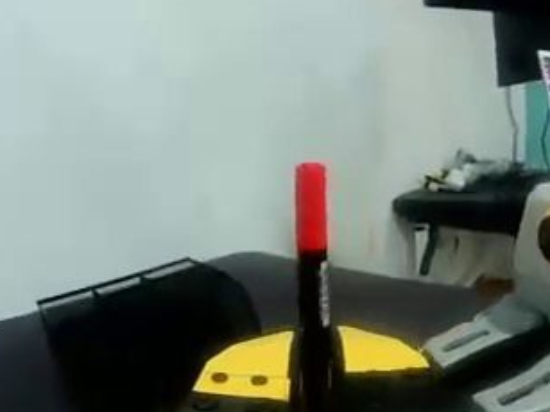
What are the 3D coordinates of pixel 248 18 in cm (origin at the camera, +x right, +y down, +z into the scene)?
(-7.1, -44.1, 82.3)

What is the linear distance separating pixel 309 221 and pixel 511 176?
161.2 cm

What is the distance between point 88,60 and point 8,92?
16.5 centimetres

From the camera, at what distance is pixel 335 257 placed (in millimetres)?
1111

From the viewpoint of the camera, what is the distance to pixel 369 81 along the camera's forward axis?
1167 millimetres

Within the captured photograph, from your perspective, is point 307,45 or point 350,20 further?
point 350,20

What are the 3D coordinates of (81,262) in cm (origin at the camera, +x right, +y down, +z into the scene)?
(-35.2, 11.0, 62.3)

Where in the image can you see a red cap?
(310,208)

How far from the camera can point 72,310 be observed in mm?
365

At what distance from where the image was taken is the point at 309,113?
987mm

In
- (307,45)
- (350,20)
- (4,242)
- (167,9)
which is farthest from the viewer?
(350,20)

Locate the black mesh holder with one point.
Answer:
[135,334]

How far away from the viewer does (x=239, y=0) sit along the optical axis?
2.621ft

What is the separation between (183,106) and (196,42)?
0.473ft

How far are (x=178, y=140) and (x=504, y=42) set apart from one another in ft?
3.28

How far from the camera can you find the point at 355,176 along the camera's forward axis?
1.15m

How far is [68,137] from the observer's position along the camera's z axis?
0.59 m

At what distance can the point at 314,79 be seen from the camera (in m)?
0.99

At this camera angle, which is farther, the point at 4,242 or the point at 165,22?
the point at 165,22
